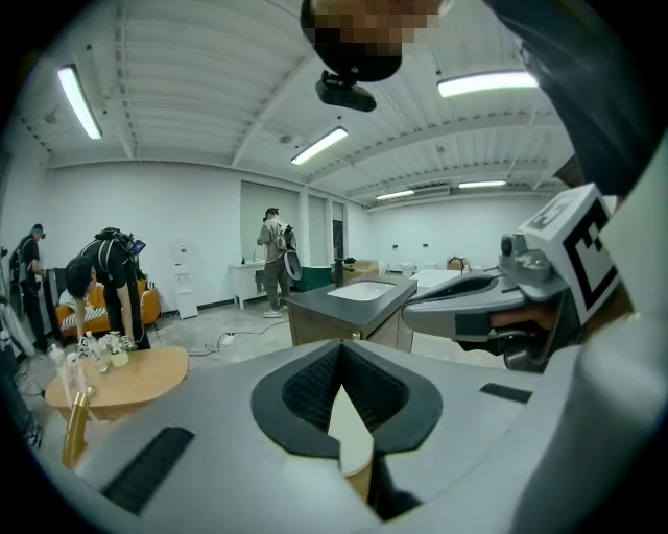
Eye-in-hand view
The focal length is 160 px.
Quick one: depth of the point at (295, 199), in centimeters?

380.3 centimeters

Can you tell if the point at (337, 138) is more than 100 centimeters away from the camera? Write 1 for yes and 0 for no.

1

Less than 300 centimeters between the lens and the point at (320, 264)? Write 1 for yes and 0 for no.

0

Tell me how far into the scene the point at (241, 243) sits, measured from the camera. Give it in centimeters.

286.1 centimeters

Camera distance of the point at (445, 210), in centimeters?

412.8 centimeters

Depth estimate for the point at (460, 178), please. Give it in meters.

3.183 meters

